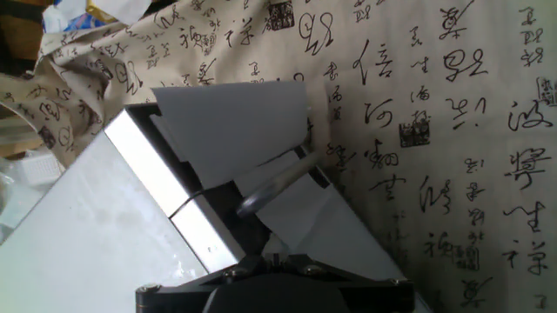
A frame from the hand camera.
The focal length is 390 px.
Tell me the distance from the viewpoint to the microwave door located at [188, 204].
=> about 0.261 m
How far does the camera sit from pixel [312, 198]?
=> about 0.388 m
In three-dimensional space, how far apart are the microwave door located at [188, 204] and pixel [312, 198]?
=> about 0.158 m
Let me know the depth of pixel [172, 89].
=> about 0.294 m
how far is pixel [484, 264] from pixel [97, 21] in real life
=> about 0.560 m
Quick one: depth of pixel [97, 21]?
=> about 0.510 m
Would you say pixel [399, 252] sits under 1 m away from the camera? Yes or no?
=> yes
